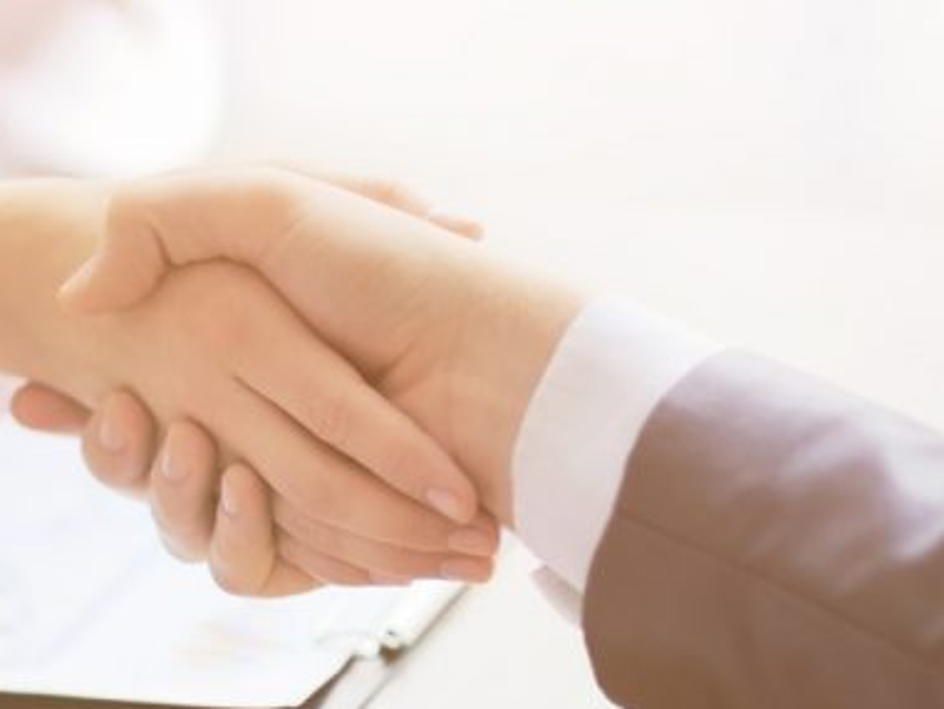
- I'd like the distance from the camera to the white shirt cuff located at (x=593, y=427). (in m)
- Around 1.14 m.
